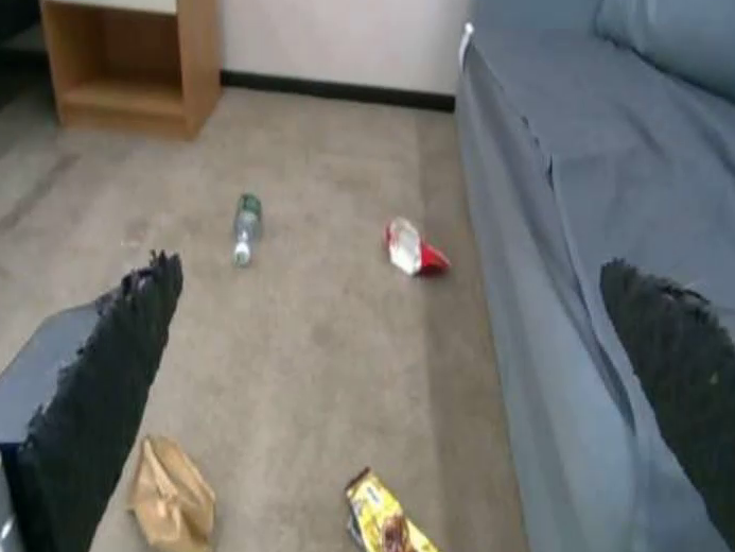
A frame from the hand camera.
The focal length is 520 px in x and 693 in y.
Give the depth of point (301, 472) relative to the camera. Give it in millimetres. 800 millimetres.
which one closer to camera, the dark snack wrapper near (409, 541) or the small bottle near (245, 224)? The dark snack wrapper.
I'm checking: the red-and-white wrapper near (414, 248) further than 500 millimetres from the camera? Yes.
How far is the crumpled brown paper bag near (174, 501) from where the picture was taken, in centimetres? 66.2 centimetres.
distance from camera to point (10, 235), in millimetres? 1135 millimetres.
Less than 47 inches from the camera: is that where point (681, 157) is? Yes.
